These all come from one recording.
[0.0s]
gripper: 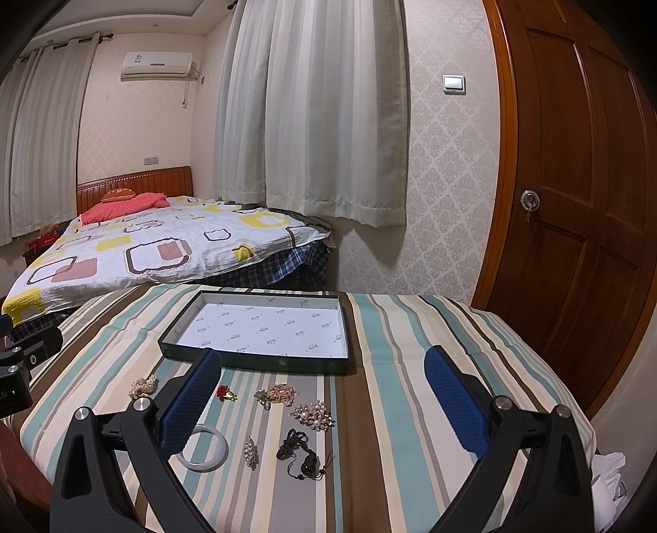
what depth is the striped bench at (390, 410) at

31.3 cm

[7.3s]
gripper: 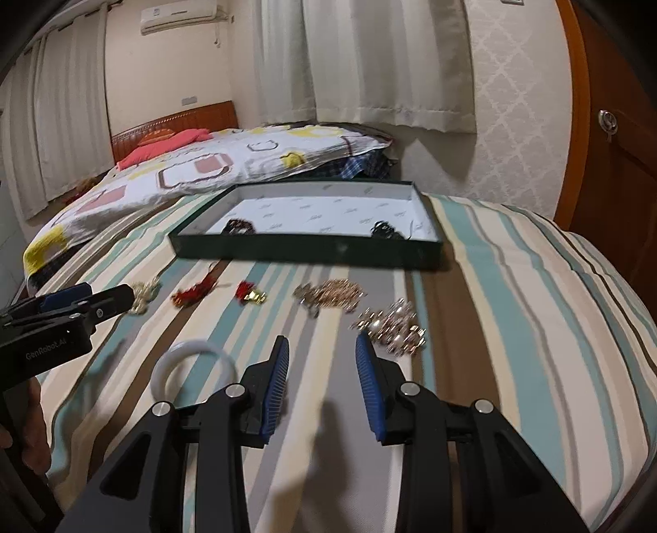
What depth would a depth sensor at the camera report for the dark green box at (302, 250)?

26.0 cm

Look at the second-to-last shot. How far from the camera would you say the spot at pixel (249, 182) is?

140.9 cm

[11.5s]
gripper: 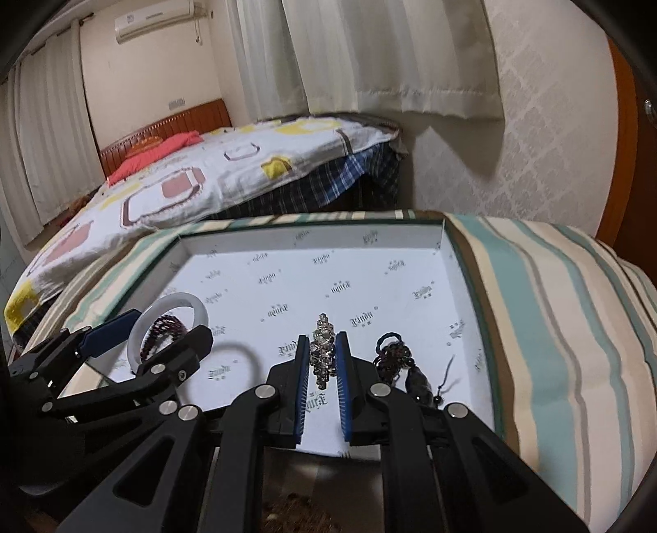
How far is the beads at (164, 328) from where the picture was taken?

20.8 cm

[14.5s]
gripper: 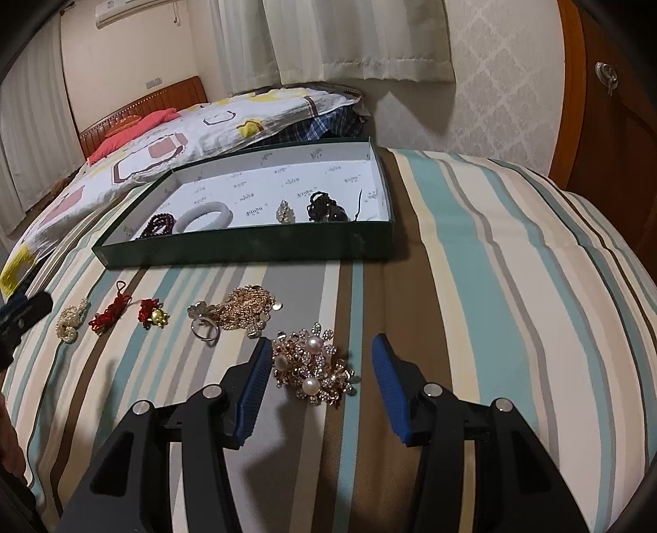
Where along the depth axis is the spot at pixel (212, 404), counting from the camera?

6.8 cm

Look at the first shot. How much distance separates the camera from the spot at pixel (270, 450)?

25.1 cm

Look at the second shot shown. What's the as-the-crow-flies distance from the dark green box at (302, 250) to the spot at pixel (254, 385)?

19.1 cm

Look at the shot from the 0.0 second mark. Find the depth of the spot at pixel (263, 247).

99.5 cm

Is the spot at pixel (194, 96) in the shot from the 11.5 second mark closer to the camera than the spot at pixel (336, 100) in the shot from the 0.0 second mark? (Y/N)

N

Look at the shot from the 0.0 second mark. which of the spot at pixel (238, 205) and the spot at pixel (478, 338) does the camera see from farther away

The spot at pixel (238, 205)

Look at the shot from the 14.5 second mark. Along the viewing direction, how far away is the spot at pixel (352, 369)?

13.0 cm

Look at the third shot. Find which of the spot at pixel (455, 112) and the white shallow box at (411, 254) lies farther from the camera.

The spot at pixel (455, 112)

